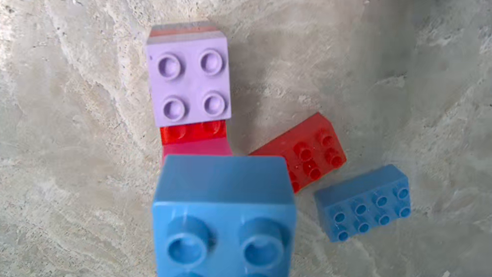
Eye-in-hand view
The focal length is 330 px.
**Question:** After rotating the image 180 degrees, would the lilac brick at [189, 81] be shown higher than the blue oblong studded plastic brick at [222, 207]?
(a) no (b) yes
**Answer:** a

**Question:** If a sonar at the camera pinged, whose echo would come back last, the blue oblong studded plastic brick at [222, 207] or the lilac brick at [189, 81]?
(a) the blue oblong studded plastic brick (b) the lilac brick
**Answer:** b

